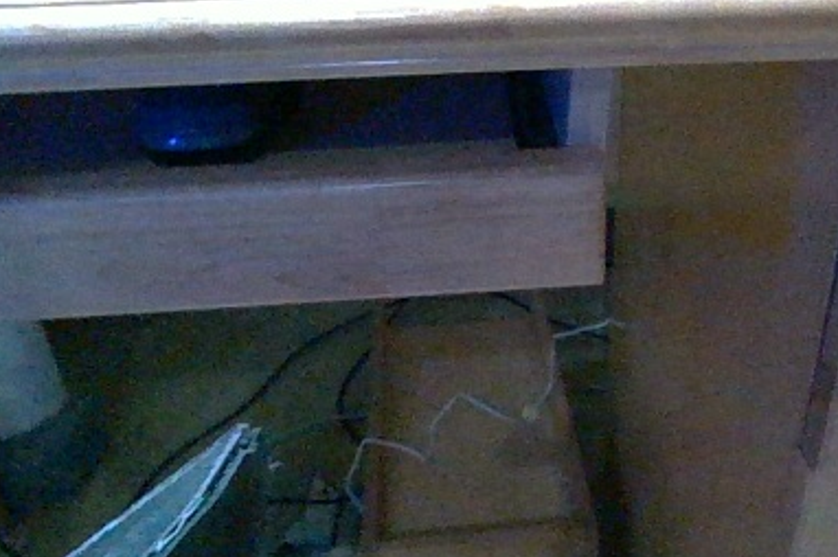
The arm's lateral step to align the jaws with the mouse at <202, 128> is 4.8 in left.
The gripper's remaining advance to be level with the mouse at <202, 128> is 7.7 in.
